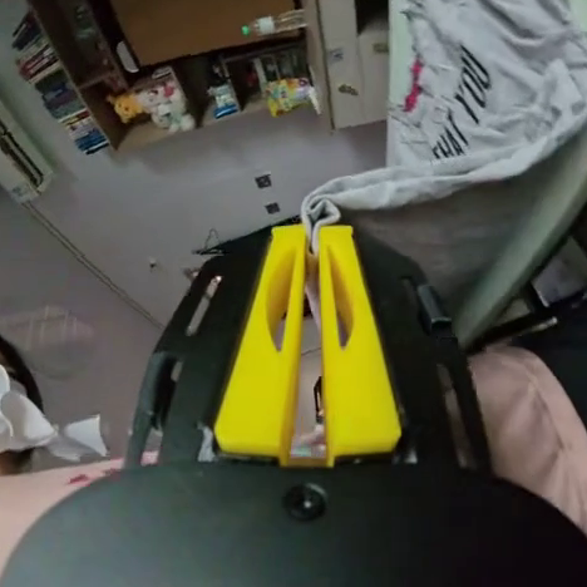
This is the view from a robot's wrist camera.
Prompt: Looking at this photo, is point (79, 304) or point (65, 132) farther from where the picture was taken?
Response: That's point (79, 304).

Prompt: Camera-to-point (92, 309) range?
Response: The depth is 8 ft.

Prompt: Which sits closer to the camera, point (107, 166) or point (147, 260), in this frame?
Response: That would be point (107, 166).

